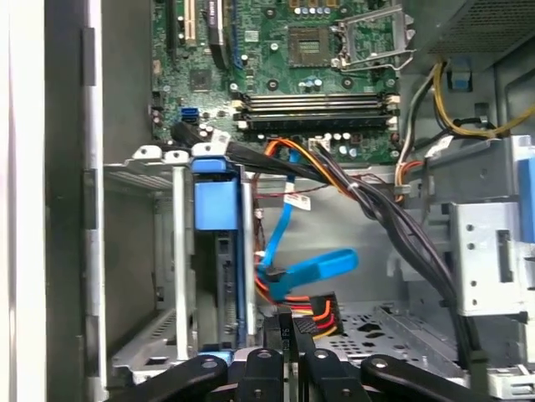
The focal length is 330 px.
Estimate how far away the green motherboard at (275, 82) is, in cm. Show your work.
Real size ≈ 24.2 cm
Edges: (153, 82), (395, 82)
Apparent size = 395 - 153 = 242 px
Distance = focal length * real size / apparent size = 330 * 24.2 / 242 = 33.0 cm
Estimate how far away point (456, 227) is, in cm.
18.2
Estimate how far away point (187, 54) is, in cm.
32.8
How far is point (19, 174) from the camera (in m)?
0.34
